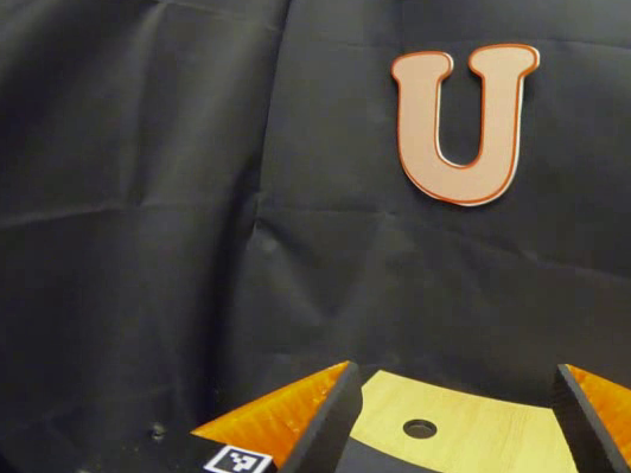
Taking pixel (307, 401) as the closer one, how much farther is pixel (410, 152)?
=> Pixel (410, 152) is 0.543 m farther back.
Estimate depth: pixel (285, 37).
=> Around 0.796 m.
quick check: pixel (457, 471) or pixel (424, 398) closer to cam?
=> The nearer one is pixel (457, 471).
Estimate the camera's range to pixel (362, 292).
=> Its depth is about 0.814 m.
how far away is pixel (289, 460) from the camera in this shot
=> Maybe 0.093 m.
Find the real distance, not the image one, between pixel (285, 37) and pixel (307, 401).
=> Estimated: 0.894 m.
